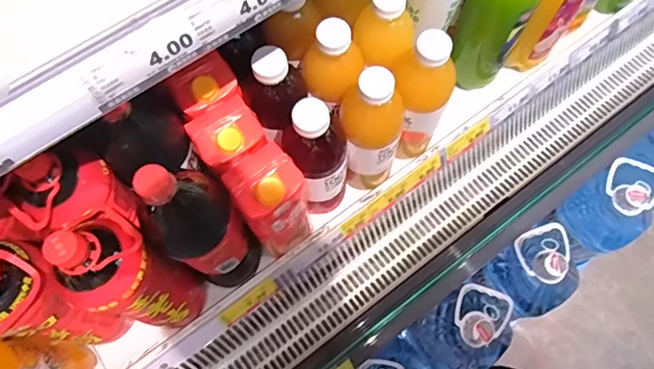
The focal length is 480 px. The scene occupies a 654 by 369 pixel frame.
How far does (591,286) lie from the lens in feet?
3.443

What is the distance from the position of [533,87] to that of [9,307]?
2.467 feet

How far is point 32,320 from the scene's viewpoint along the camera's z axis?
1.462 ft

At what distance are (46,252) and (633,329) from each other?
1.111 m

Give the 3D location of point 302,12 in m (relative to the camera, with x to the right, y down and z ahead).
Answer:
(-0.030, -0.216, 0.604)

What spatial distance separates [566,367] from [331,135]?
2.591 feet

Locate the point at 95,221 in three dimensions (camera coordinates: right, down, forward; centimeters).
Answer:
(-22.3, 3.5, 46.2)

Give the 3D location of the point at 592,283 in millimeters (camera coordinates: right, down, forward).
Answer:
(581, 217, 1052)

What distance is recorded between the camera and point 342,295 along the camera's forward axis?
3.012 feet

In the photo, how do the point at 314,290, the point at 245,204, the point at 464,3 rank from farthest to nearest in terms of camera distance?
the point at 314,290
the point at 464,3
the point at 245,204

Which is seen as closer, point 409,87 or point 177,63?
point 177,63

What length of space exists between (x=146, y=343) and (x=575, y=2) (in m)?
0.734

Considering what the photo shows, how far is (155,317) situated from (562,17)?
25.99 inches

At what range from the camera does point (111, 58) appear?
339 millimetres

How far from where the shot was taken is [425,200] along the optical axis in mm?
949

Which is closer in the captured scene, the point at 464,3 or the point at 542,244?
the point at 464,3

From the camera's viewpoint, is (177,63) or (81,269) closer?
(177,63)

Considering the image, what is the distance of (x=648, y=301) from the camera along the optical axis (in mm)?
1035

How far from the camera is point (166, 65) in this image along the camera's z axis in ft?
1.197

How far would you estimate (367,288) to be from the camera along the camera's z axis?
3.049ft

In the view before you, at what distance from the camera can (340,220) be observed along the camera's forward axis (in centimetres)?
70.6

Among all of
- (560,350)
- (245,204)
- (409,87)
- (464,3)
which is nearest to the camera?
(245,204)

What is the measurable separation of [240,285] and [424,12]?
44.3 centimetres
